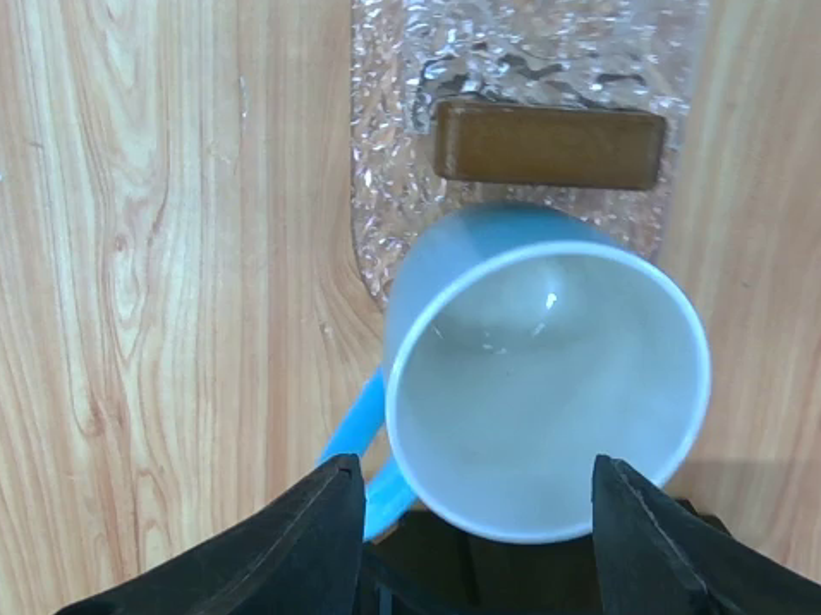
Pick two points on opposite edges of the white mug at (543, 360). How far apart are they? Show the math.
Physical size ≈ 8.3 cm
Edges: (474, 533), (595, 232)
Size in the image = √((595 - 474)² + (533 - 232)²) = 324 px
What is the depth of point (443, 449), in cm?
20.3
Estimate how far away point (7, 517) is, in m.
0.29
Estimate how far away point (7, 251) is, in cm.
25.2
